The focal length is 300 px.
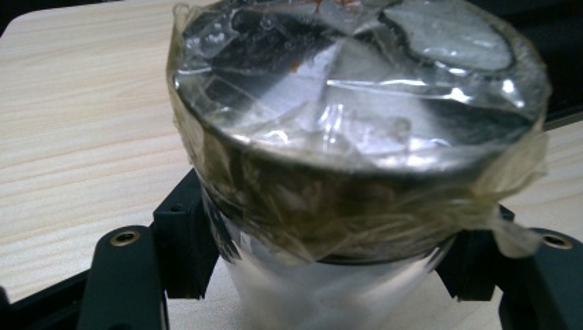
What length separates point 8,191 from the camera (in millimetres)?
162

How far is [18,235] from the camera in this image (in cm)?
14.7

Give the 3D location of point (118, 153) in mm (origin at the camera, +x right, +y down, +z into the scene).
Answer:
(-106, -7, 182)

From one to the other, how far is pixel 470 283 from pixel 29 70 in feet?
1.037

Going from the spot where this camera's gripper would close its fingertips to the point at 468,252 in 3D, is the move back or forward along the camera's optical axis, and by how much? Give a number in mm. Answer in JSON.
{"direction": "back", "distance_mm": 43}

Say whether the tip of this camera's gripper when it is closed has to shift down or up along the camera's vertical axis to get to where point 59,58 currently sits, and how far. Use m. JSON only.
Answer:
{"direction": "up", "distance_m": 0.096}

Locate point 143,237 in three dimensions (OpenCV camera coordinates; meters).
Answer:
(-0.034, 0.016, 0.067)

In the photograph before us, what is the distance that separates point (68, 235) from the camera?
14.8cm

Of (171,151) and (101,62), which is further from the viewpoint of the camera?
(101,62)

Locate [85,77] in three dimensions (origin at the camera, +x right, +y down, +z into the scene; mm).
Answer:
(-159, -68, 229)

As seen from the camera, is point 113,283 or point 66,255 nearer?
point 113,283

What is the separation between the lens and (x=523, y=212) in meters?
0.161

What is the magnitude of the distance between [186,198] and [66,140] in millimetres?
160

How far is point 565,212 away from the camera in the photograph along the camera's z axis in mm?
161

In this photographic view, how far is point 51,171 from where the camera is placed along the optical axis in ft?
0.564

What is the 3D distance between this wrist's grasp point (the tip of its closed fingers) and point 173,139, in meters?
0.118

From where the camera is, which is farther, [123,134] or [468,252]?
[123,134]

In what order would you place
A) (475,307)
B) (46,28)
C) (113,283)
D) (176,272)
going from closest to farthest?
(113,283)
(176,272)
(475,307)
(46,28)

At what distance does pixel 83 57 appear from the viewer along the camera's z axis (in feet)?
0.812

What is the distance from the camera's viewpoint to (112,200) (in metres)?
0.162

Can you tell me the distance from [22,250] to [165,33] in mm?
210

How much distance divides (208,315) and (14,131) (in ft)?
0.585

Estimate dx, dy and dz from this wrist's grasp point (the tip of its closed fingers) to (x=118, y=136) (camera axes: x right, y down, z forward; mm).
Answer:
(-120, -26, 77)

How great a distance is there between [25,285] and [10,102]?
0.480 ft

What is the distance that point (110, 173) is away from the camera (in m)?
0.172

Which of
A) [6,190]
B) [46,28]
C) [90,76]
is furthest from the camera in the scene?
[46,28]

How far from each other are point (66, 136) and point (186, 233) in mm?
170
